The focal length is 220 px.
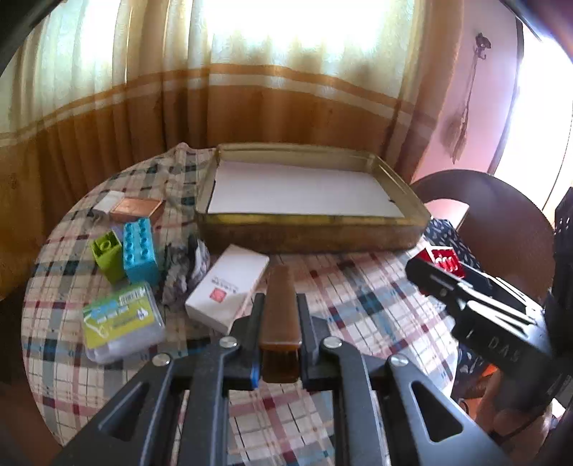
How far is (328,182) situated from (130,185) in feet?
1.11

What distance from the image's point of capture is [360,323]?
0.616ft

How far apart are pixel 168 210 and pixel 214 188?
78mm

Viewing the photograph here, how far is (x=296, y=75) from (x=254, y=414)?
663mm

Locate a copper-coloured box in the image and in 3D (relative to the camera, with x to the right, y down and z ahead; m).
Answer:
(136,210), at (-0.189, -0.046, 0.241)

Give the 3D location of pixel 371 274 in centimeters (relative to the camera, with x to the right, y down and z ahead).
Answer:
(10.3, 3.3, 23.2)

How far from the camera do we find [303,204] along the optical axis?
0.30 metres

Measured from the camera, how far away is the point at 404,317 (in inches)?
7.49

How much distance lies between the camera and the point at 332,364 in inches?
2.58

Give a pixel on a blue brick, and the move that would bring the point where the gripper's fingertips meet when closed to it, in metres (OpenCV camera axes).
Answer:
(140, 251), offset (-0.126, -0.029, 0.040)

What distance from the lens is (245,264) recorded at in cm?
19.4

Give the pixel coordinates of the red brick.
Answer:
[446,260]

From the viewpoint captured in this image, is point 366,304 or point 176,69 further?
point 176,69

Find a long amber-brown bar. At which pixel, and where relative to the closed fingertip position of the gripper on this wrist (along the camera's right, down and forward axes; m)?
(279, 323), offset (0.000, -0.003, -0.045)

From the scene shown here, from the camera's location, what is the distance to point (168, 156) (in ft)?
1.21

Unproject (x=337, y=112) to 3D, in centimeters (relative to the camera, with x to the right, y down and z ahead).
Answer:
(15.3, -35.8, 50.0)

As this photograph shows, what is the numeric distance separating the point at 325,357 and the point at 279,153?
35.1 cm

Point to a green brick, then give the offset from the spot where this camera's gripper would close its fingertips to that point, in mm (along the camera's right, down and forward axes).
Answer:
(107, 255), offset (-161, -26, 29)

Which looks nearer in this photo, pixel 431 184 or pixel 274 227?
pixel 274 227

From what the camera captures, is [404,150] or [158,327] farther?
[404,150]

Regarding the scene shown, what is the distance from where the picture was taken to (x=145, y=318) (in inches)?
5.55

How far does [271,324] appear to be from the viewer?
0.08m

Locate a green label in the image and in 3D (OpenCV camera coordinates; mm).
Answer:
(124, 323), at (-123, 61, 133)
